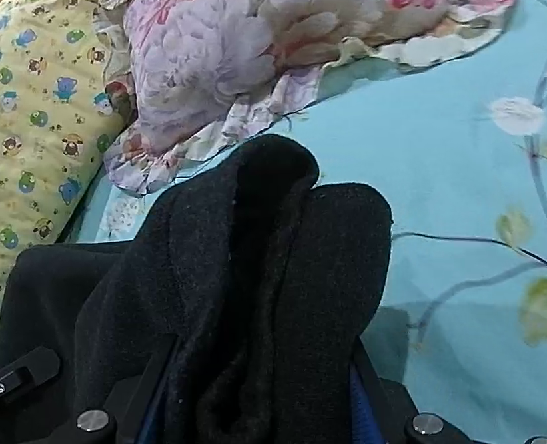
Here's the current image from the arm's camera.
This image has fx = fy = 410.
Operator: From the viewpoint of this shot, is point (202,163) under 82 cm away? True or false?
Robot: true
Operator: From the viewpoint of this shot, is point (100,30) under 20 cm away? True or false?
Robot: false
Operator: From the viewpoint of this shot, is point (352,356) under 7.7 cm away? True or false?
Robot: false
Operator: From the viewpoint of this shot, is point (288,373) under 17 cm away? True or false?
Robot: true
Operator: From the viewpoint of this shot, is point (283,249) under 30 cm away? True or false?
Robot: true
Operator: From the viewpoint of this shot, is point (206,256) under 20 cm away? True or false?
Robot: true
